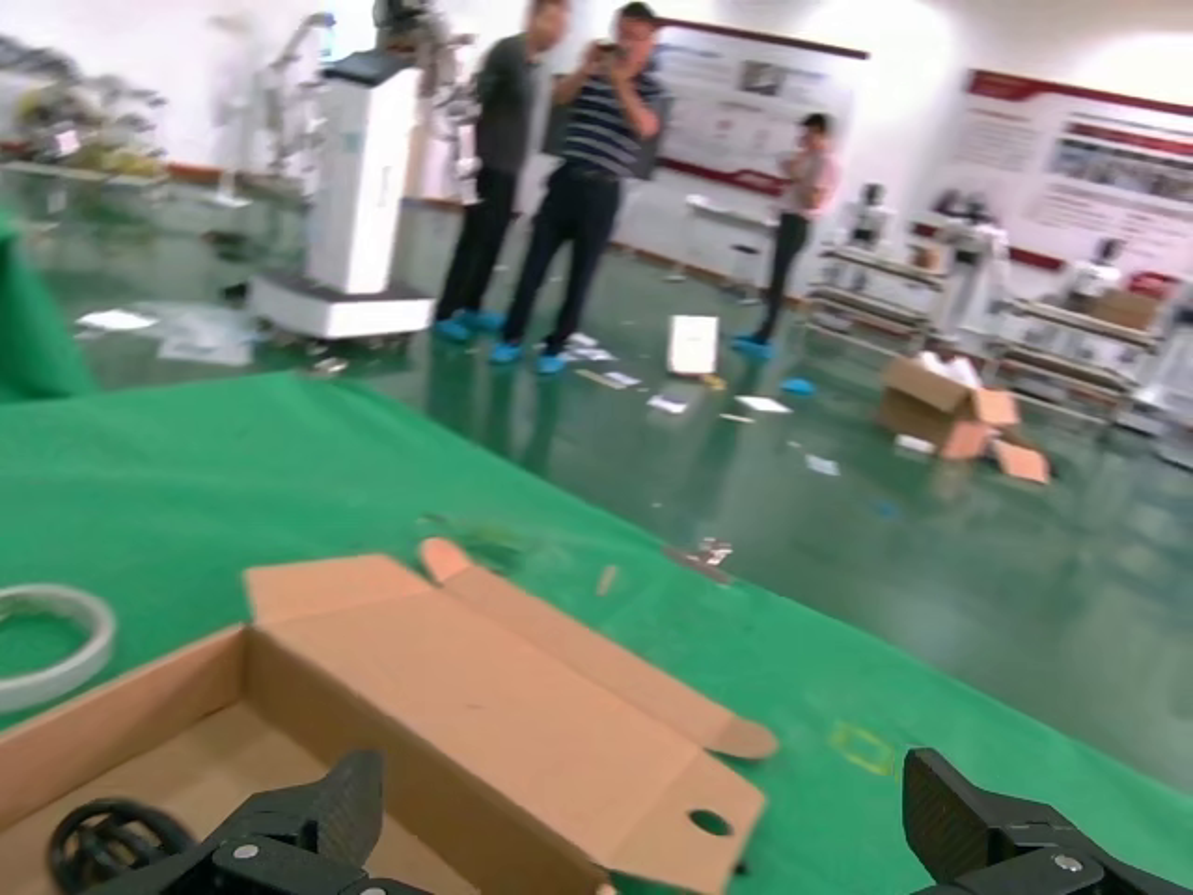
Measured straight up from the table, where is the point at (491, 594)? Roughly 0.0 in
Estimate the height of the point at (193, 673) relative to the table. Roughly 1.5 in
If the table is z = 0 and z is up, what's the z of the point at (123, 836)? Roughly 0.8 in
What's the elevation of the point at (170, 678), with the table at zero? Roughly 1.7 in
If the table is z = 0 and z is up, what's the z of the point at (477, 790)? Roughly 1.9 in
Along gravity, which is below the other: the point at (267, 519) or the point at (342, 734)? The point at (267, 519)
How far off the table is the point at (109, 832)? Roughly 0.8 in
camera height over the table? Roughly 13.3 in
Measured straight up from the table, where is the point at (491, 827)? Roughly 1.5 in
